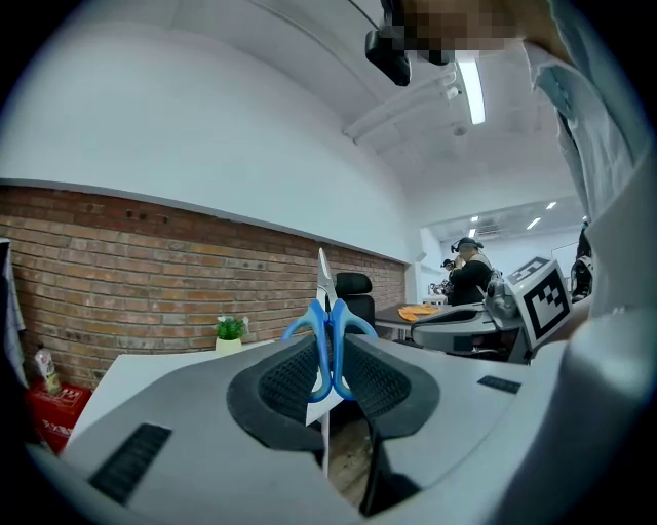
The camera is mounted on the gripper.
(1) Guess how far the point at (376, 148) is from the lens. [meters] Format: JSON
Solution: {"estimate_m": 2.256}
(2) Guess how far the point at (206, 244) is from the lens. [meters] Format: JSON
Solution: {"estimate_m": 0.698}
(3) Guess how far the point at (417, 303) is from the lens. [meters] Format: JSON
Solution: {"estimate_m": 2.501}
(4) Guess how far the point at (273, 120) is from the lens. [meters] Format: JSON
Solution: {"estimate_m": 0.904}
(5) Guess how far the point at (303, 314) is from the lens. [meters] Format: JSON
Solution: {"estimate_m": 1.074}
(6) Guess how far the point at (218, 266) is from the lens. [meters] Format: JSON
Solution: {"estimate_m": 0.729}
